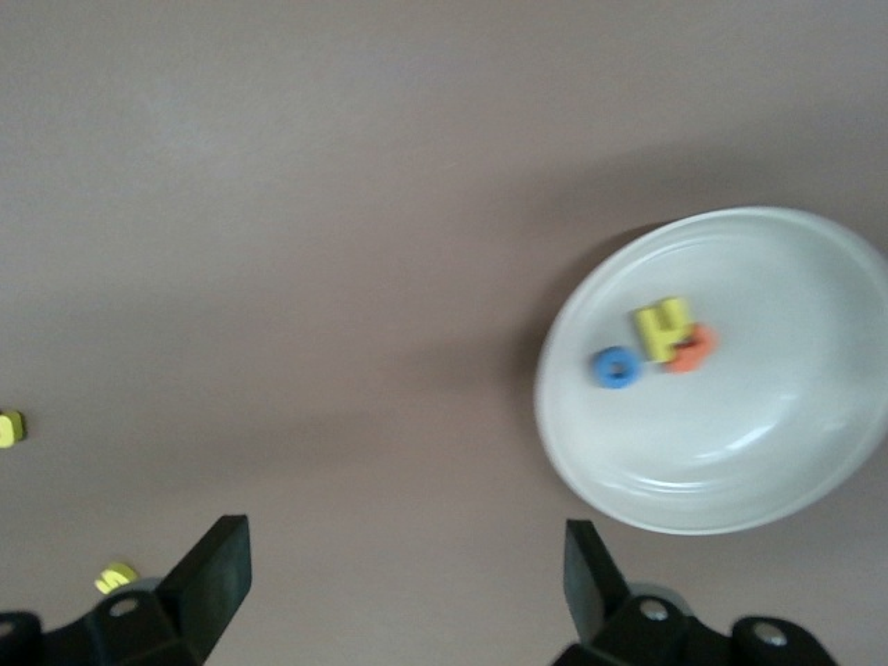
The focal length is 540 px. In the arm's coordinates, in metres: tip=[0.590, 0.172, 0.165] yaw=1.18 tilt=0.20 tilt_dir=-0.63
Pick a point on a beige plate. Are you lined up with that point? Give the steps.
Beige plate: pixel (777, 473)
Where the gripper would land: (439, 348)
Error right in the picture: about 0.210 m
Error up in the picture: about -0.080 m
Picture right, in the arm's axes = (cos(yaw), sin(yaw)) = (cos(1.18), sin(1.18)) = (0.381, 0.925)
Picture up, in the arm's axes = (-sin(yaw), cos(yaw)) = (-0.925, 0.381)
Move = error right * picture right + error up * picture up = 0.210 * (0.381, 0.925) + (-0.080) * (-0.925, 0.381) = (0.154, 0.164) m
Target = tip + move = (0.590, 0.172) + (0.154, 0.164) = (0.744, 0.336) m
Length of the move = sqrt(0.154^2 + 0.164^2) = 0.225 m
Lined up (within 0.02 m)? 0.225 >= 0.02, so no
